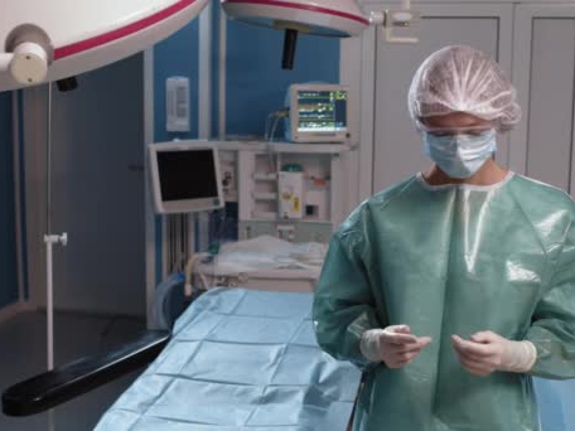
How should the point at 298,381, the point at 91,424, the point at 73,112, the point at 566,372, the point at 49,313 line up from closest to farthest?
the point at 566,372, the point at 49,313, the point at 298,381, the point at 91,424, the point at 73,112

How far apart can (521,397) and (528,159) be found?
9.66 ft

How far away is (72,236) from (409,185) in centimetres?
421

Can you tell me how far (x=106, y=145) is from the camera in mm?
5112

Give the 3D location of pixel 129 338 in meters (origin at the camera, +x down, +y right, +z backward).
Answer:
(0.79, -1.01, -4.77)

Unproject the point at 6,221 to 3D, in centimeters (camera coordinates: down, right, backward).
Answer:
(4, -193, -516)

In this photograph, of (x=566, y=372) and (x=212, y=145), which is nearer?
(x=566, y=372)

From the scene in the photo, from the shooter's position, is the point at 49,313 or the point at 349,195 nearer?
the point at 49,313

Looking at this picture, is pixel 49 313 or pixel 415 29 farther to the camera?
pixel 415 29

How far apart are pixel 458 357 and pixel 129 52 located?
869mm

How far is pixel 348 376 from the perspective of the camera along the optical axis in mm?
2125

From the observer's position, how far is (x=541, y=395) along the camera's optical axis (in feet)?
7.43

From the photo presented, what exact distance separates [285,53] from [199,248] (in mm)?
2356

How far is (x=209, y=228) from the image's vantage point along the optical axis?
419 cm

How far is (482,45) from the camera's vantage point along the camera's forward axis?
4.06 metres

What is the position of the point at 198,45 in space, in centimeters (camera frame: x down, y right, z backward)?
(-94, -49, -411)

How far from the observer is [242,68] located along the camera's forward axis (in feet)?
13.8

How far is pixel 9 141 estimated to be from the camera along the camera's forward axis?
203 inches

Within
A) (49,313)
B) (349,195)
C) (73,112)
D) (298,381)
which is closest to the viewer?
(49,313)

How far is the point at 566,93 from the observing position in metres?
4.03

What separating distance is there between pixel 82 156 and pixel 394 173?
224 centimetres

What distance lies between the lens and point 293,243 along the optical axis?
376 cm

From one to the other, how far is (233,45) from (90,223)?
1807 millimetres
